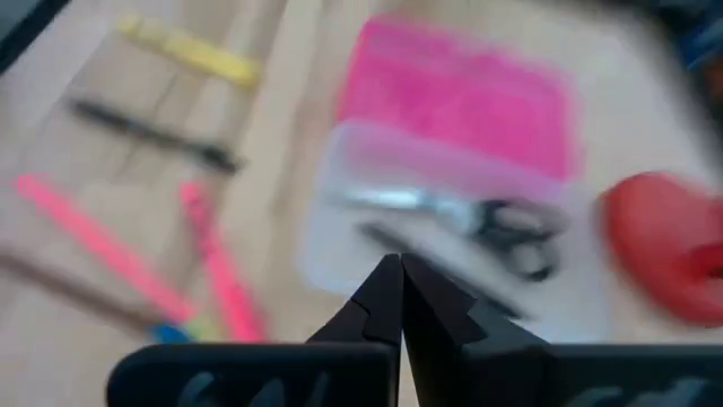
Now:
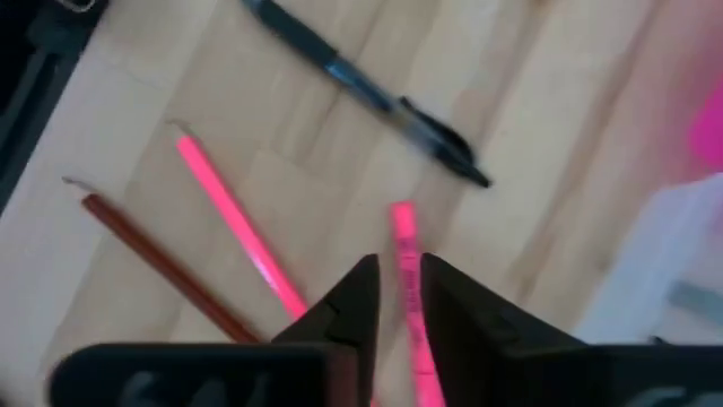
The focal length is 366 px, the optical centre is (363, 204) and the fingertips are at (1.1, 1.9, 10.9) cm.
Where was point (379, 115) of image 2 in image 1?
[167, 146]
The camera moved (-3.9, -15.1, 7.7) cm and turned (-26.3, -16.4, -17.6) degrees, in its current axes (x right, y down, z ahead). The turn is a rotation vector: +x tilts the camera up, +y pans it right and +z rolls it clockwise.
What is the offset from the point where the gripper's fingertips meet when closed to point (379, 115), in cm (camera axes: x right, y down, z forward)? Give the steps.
In image 1: (167, 146)
Lens distortion: small
Corrected for the turn = (167, 146) rotated by (26.3, 16.4, 17.6) degrees = (315, -88)
Disparity in y = -88 − 115 = -203 px
Pixels from centre = -88 − 204 = -292 px
Depth = (focal length × move down − pixels from centre × move ahead) ÷ disparity = (366 × (-15.1) − (-292) × 7.7) ÷ (-203) = (-5526.6 − (-2248.4)) ÷ (-203) = -3278.2 ÷ (-203) = 16.1 cm
Right of the camera = (x − centre x) × depth ÷ focal length = (379 − 363) × 16.1 ÷ 366 = 0.7 cm
Down from the camera = (y − centre y) × depth ÷ focal length = (115 − 204) × 16.1 ÷ 366 = -3.9 cm
Offset = (right, down, depth) − fingertips = (0.7, -3.9, 16.1) − (1.1, 1.9, 10.9) = (-0.4, -5.8, 5.2) cm
Between the fingers? no
